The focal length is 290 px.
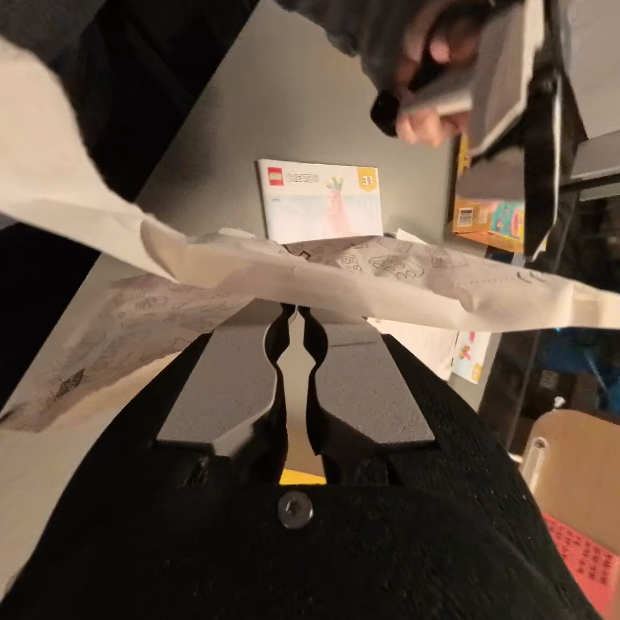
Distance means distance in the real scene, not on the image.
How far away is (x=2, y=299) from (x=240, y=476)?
13.94 inches

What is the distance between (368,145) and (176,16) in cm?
27.9

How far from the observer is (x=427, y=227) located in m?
0.518

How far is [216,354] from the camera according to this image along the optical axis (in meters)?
0.088

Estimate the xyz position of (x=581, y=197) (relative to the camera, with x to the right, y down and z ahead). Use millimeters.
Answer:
(2676, -1121, 3008)

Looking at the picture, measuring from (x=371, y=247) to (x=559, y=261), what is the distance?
359.0cm

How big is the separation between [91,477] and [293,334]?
0.321 meters

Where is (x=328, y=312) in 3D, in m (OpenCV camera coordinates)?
(0.006, 0.001, 0.107)

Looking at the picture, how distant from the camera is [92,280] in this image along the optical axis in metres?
0.250

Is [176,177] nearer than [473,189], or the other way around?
[473,189]

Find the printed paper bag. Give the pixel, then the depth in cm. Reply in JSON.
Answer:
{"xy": [384, 281], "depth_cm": 9.7}

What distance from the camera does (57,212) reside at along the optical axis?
0.214ft

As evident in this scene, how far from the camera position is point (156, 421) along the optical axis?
6.8cm

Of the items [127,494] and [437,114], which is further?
[437,114]

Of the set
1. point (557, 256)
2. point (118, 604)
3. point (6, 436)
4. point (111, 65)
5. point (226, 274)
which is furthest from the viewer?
point (557, 256)

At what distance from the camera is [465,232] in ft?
1.747

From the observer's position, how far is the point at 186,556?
45 millimetres

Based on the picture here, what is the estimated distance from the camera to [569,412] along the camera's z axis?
0.463 meters
